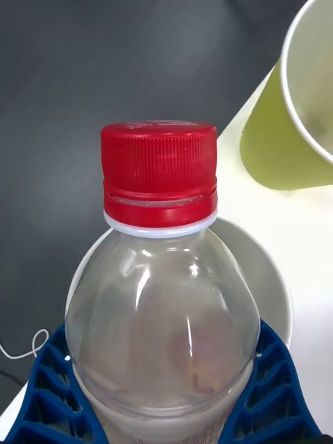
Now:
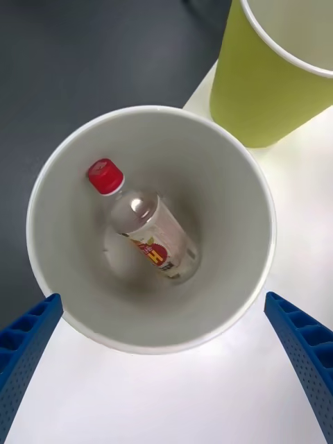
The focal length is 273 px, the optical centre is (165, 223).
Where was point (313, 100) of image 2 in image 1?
out of view
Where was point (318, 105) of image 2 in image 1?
out of view
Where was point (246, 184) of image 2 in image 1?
[268, 275]
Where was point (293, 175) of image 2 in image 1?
[317, 219]
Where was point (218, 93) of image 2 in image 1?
[250, 142]
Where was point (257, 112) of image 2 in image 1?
[287, 172]
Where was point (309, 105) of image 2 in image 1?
out of view
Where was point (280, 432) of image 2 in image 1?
out of view
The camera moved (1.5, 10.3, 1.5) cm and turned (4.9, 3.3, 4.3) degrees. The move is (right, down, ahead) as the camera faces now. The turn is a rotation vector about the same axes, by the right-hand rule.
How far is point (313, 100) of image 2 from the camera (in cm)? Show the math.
Same point in image 1: out of view, so can't triangulate
Estimated depth ~ 31.2 cm
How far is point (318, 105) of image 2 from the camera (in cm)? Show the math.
Same point in image 1: out of view, so can't triangulate
Estimated depth ~ 32.7 cm
